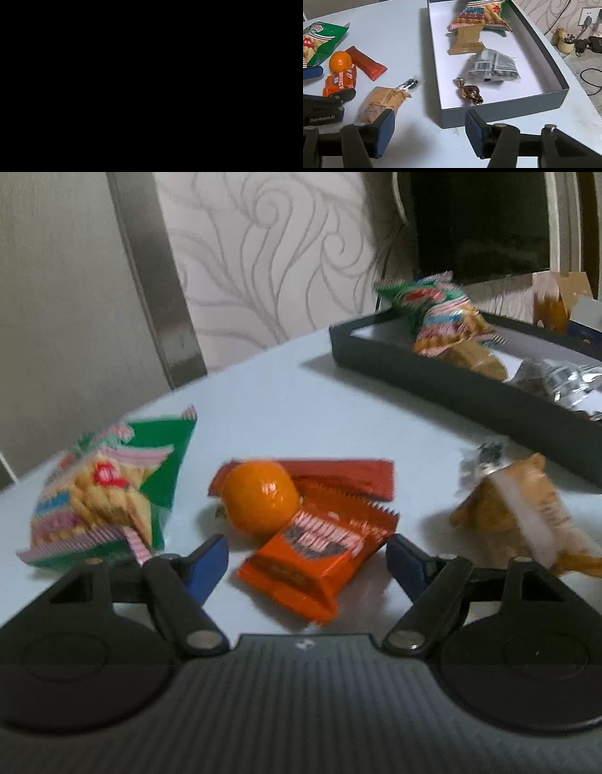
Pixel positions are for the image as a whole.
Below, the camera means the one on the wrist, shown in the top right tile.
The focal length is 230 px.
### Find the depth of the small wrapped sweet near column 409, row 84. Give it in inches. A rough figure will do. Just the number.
13

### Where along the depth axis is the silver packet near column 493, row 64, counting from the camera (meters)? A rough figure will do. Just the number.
0.30

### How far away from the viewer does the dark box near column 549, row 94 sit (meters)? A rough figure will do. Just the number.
0.26

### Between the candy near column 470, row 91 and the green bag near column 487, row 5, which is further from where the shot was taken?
green bag

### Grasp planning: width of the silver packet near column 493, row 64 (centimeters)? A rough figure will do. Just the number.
6

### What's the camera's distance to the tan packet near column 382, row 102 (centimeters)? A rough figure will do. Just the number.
29

